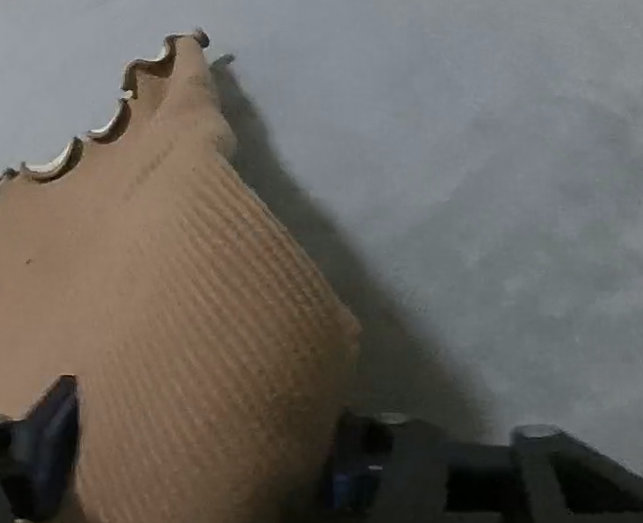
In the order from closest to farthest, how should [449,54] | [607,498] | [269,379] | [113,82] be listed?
[607,498], [269,379], [449,54], [113,82]

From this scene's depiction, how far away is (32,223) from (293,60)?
0.118 meters

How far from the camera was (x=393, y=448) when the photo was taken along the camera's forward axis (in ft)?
0.308

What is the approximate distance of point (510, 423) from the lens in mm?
128

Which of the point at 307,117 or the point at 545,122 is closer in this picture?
the point at 545,122

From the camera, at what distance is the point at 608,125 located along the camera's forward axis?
15.9 cm

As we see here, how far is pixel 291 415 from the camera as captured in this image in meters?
0.107

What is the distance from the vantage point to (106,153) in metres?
0.239

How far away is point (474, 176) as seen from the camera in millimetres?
173

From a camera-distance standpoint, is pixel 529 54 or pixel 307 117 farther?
pixel 307 117

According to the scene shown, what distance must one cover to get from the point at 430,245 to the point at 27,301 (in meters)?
0.128

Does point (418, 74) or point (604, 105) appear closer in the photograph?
point (604, 105)

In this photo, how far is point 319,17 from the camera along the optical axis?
26.7 cm

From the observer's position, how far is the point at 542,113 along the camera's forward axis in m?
0.173

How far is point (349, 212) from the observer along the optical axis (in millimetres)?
188

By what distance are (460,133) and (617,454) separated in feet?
0.336

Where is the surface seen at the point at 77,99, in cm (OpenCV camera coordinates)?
(-13.3, -9.0, 34.8)

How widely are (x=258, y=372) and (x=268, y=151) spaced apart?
129 mm

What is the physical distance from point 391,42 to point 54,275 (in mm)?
141

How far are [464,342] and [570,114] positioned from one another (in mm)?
70

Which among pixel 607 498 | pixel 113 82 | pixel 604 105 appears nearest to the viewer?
pixel 607 498

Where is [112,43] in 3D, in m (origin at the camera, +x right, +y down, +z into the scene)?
(-0.124, -0.132, 0.378)

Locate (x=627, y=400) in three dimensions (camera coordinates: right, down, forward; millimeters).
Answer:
(60, 27, 118)
